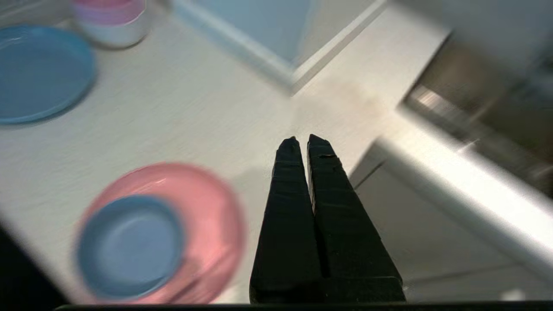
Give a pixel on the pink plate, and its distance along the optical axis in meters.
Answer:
(215, 215), 0.375 meters

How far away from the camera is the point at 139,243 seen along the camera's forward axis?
347 mm

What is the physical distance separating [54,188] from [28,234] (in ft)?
0.202

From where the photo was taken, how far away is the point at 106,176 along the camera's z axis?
0.388 meters

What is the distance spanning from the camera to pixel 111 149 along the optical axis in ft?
1.339

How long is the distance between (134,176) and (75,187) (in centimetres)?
7.8

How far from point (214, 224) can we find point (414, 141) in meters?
0.369

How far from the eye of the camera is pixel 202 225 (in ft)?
1.211

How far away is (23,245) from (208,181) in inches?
9.00

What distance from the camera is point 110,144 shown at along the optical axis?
0.412 metres

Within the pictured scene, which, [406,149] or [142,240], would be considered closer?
[142,240]

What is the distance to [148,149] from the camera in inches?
16.33

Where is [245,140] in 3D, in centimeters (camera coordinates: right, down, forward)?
(-4.6, -2.8, 44.4)

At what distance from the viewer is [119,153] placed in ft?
1.335

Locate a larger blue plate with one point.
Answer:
(38, 71)

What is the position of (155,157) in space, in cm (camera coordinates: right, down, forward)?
(-17.5, -0.1, 41.0)

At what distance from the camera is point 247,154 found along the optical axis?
16.99 inches
